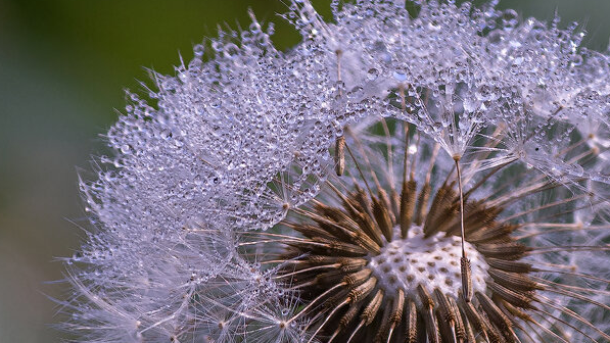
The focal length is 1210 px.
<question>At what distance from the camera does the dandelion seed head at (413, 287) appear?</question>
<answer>about 70 mm</answer>
